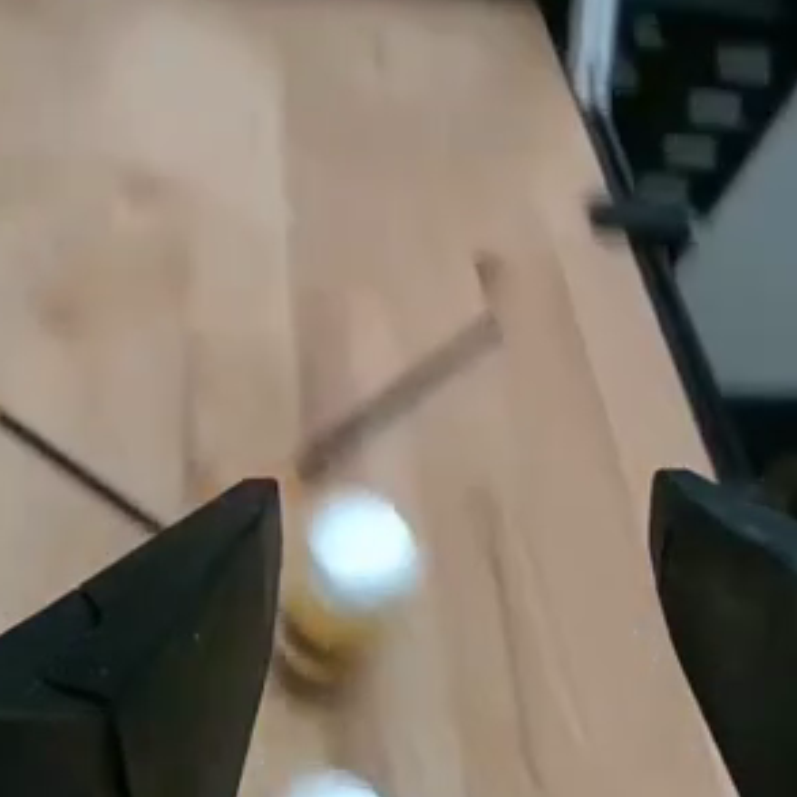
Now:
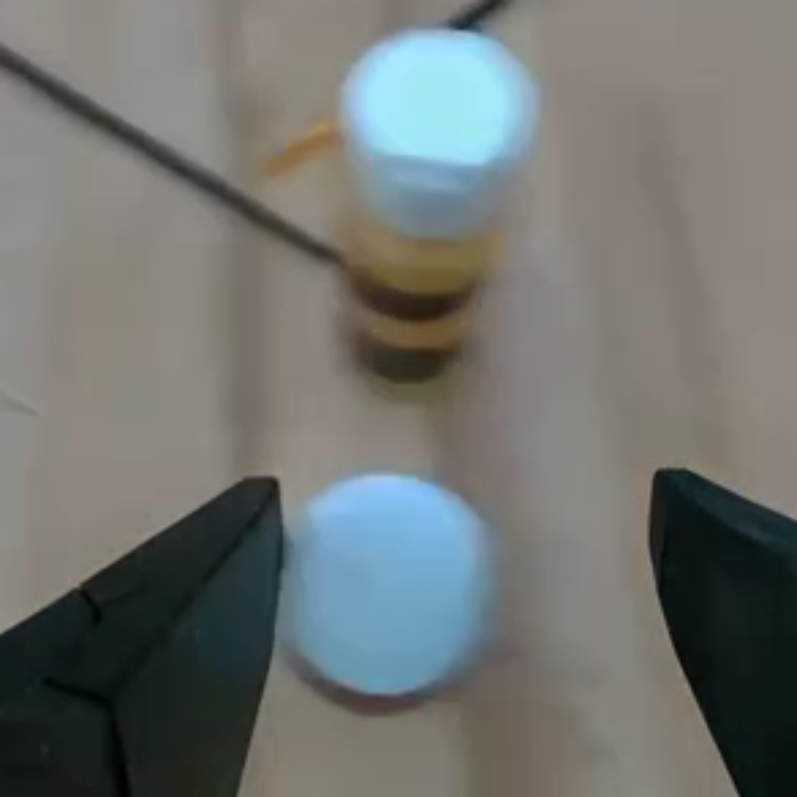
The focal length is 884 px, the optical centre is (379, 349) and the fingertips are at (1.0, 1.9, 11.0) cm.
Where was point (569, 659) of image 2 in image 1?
out of view
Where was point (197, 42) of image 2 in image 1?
[163, 421]
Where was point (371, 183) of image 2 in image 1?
[311, 577]
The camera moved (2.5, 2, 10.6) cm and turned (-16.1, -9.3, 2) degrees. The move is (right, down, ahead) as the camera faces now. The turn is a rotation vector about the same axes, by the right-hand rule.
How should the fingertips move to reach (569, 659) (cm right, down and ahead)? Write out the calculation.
In image 1: out of view, so can't triangulate
Estimated depth ≈ 20.1 cm
Right of the camera = (x − centre x) × depth / focal length = (569 − 379) × 20.1 / 884 = 4.3 cm
Down from the camera = (y − centre y) × depth / focal length = (659 − 349) × 20.1 / 884 = 7.0 cm
From the fingertips = (right, down, depth) − fingertips = (4.3, 7.0, 20.1) − (1.0, 1.9, 11.0) = (3.3, 5.1, 9.1) cm
Between the fingers? no
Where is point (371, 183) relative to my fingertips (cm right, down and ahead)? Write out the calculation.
In image 1: (311, 577)
Lens distortion: small
Corrected for the turn = (311, 577) rotated by (16.1, 9.3, -2) degrees = (459, 323)
Shift in y = 323 − 183 = 140 px
Pixels from centre = 323 − 349 = -26 px
Depth = (focal length × move down − pixels from centre × move ahead) / shift = (884 × 2 − (-26) × 10.6) / 140 = (1768 − (-275.6)) / 140 = 2043.6 / 140 = 14.6 cm
Right of the camera = (x − centre x) × depth / focal length = (371 − 379) × 14.6 / 884 = -0.1 cm
Down from the camera = (y − centre y) × depth / focal length = (183 − 349) × 14.6 / 884 = -2.7 cm
From the fingertips = (right, down, depth) − fingertips = (-0.1, -2.7, 14.6) − (1.0, 1.9, 11.0) = (-1.1, -4.6, 3.6) cm
Between the fingers? no
